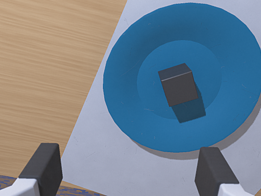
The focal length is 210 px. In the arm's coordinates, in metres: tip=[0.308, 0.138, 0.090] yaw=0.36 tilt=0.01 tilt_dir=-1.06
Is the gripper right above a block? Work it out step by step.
Block: pixel (178, 84)
Going straight down, the gripper lands at: (131, 78)
Error right in the image ≈ 0.050 m
Error up in the image ≈ 0.005 m (measured parallel to the ground, though from here the point appears below the landing spot)
Image right, in the arm's axes = (cos(yaw), sin(yaw)) = (cos(0.36), sin(0.36)) = (0.936, 0.352)
Image up, in the arm's axes = (-sin(yaw), cos(yaw)) = (-0.352, 0.936)
Move = error right · image right + error up · image up = 0.050 · (0.936, 0.352) + 0.005 · (-0.352, 0.936) = (0.045, 0.022) m
Goal = tip + move = (0.308, 0.138) + (0.045, 0.022) = (0.353, 0.160) m
Length of the move = √(0.045² + 0.022²) = 0.050 m
Lined up (within 0.02 m)? 0.050 ≥ 0.02, so no
